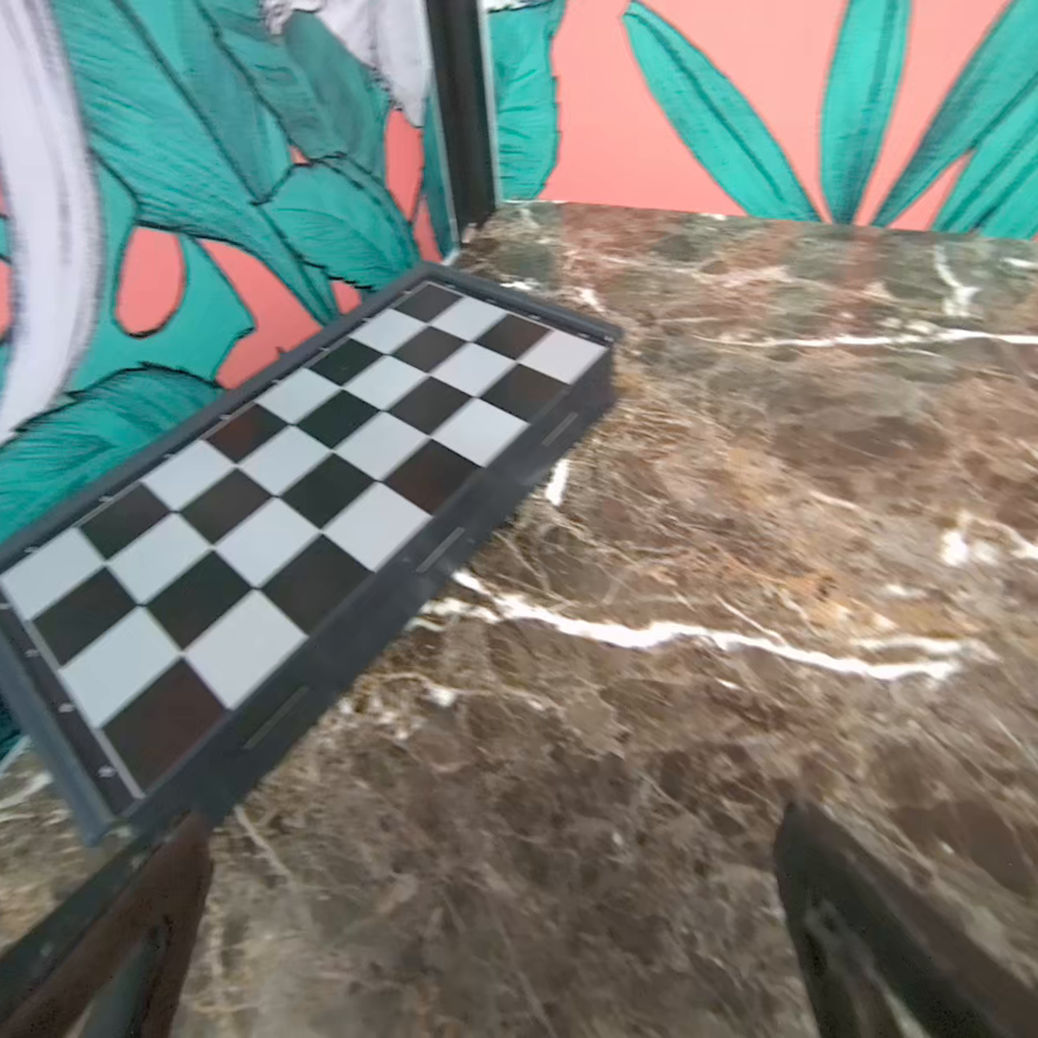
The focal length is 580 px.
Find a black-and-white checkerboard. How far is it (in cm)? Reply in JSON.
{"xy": [168, 599], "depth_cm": 19.0}
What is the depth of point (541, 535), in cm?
23.7
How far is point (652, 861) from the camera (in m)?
0.161
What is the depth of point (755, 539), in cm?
22.4
